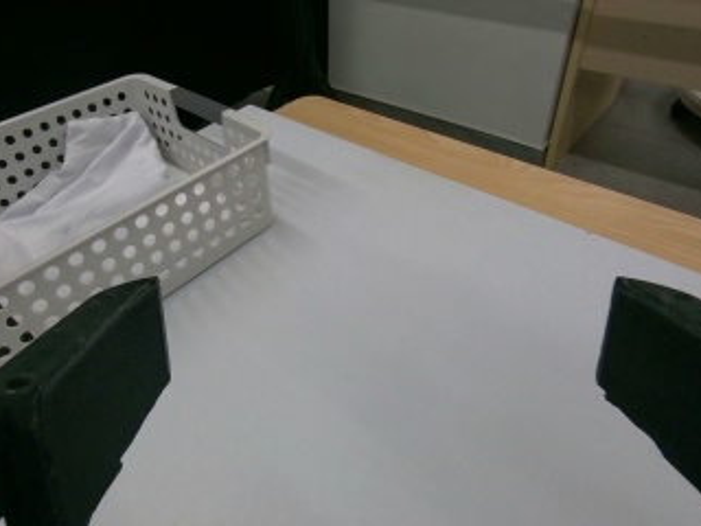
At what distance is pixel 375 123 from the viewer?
563 mm

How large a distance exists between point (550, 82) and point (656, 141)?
51.8 cm

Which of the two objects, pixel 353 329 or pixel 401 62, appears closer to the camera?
pixel 353 329

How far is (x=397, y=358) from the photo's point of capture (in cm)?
29.6

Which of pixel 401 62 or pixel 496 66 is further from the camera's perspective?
pixel 401 62

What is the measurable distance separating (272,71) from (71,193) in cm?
126.5

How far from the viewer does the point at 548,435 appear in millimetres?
255

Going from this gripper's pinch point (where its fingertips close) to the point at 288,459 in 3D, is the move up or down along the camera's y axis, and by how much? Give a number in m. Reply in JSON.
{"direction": "down", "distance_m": 0.098}

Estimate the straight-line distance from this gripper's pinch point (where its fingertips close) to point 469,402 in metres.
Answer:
0.185

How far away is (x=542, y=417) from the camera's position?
262 mm

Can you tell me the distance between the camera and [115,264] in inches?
11.73

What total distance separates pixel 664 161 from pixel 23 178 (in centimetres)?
167.5

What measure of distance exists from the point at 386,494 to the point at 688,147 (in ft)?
5.695

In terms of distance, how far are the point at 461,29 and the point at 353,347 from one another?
1.348 m

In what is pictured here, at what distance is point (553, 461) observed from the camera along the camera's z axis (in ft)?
0.802

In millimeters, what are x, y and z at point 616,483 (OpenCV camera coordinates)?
(130, 108, 235)

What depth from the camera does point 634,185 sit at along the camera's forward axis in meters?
1.409

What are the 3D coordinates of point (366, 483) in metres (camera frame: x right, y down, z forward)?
(0.008, 0.112, 0.242)

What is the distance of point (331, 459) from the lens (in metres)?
0.252

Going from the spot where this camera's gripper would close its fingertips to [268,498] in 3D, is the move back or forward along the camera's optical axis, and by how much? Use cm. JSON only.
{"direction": "forward", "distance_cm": 12.6}

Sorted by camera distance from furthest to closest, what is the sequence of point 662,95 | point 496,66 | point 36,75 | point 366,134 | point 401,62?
point 662,95, point 401,62, point 496,66, point 36,75, point 366,134

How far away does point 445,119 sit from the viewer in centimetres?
160.8

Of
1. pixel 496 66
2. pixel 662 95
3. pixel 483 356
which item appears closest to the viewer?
pixel 483 356

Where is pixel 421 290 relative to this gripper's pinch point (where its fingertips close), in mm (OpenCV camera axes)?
(44, 13, 224)

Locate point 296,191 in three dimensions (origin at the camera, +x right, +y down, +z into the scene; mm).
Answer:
(-49, -65, 435)

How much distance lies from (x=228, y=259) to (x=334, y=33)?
154.1 cm
